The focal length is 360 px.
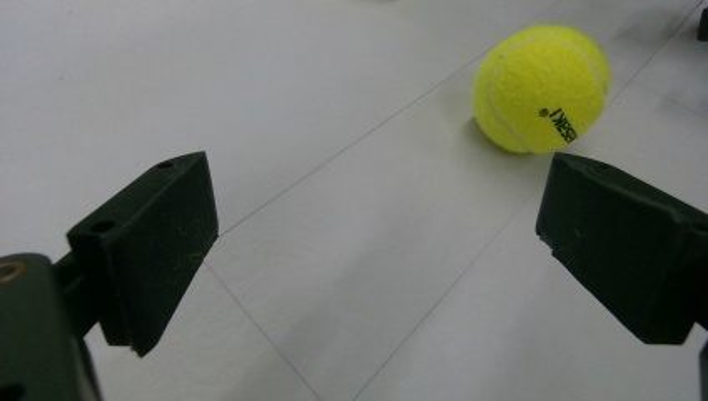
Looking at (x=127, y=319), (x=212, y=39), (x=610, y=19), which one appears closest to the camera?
(x=127, y=319)

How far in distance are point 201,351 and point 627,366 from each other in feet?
0.574

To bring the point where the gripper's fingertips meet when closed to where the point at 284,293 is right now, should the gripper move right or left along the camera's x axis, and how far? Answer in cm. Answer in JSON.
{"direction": "left", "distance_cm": 3.5}

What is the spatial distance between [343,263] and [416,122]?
4.16 inches

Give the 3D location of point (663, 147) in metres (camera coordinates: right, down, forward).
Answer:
(0.199, -0.034, 0.230)

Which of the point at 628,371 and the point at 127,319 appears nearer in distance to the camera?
the point at 127,319

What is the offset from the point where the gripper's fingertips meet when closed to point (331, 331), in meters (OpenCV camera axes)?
(-0.014, 0.059, 0.041)

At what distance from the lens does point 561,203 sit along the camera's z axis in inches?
3.38

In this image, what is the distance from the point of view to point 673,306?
64mm

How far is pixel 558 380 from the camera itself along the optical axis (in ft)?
0.476

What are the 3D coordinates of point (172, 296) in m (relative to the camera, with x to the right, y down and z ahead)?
(-0.038, 0.020, 0.075)

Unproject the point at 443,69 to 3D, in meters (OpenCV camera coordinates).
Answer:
(0.064, -0.094, 0.258)

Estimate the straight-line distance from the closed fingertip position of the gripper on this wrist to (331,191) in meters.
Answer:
0.084

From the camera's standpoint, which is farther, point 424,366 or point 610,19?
point 610,19

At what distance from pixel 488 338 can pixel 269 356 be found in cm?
9.0

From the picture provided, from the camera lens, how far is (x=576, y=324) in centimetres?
15.9

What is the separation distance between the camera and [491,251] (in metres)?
0.176

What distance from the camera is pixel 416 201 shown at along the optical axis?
0.624ft

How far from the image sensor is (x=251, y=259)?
16.6cm

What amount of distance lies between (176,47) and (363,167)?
16.6cm

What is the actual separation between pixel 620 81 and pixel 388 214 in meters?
0.223

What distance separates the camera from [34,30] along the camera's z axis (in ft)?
0.831

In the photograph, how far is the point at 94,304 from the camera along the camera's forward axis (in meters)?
0.063

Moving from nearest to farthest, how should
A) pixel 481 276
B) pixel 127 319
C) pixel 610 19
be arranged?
pixel 127 319 → pixel 481 276 → pixel 610 19

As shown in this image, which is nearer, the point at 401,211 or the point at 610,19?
the point at 401,211

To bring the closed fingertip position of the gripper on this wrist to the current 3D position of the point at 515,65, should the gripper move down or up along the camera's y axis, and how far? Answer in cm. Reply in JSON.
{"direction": "up", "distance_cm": 6.1}

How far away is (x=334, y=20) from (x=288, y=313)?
0.760 ft
